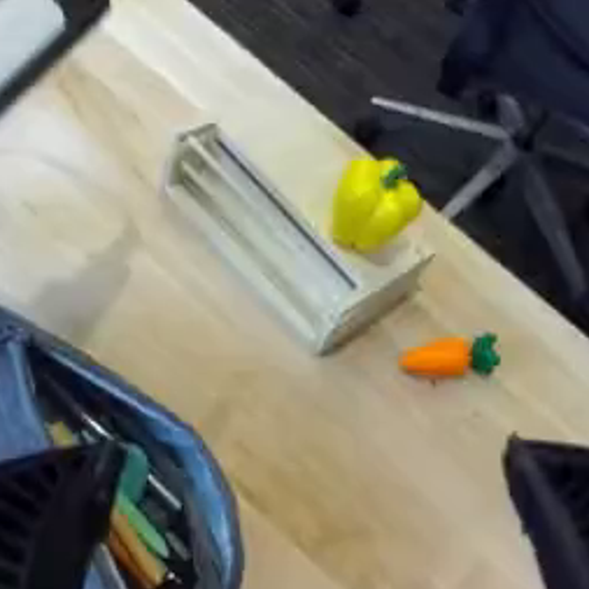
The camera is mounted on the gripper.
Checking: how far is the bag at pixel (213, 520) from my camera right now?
18.8 inches
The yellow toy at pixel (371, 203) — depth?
22.6 inches
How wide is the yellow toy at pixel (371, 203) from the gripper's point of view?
2.4 inches
